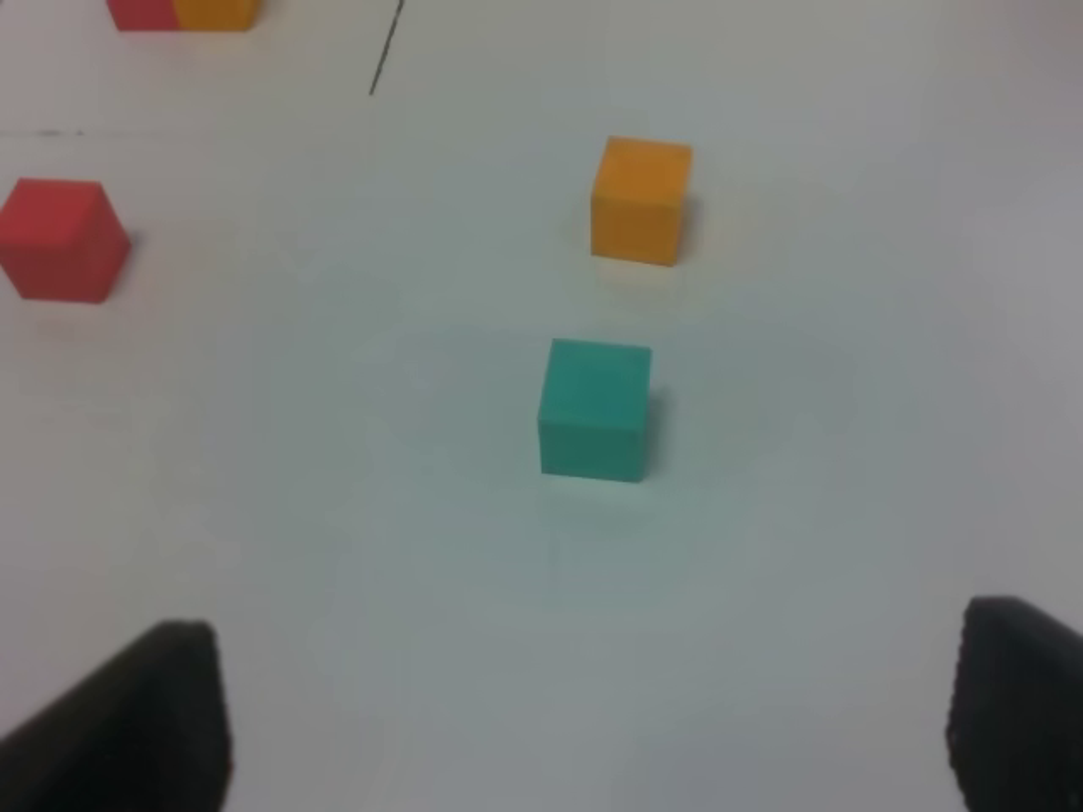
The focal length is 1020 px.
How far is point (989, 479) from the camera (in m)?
0.400
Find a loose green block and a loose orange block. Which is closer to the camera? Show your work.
Loose green block: at (594, 411), depth ≈ 38.7 cm
Loose orange block: at (642, 198), depth ≈ 45.6 cm
Depths: 38.7 < 45.6
Answer: loose green block
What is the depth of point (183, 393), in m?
0.447
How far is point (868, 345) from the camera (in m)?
0.445
